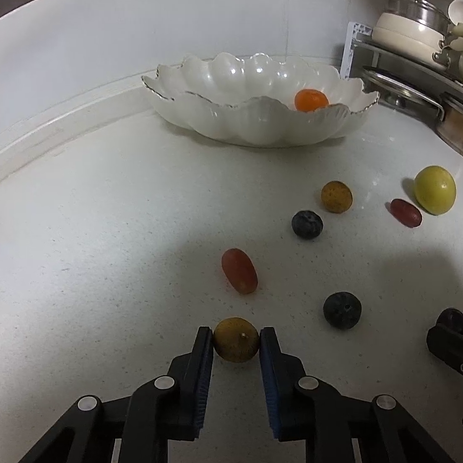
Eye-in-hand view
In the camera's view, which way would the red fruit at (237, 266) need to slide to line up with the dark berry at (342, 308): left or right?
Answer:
Right.
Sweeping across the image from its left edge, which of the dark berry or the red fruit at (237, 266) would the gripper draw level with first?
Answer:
The red fruit.
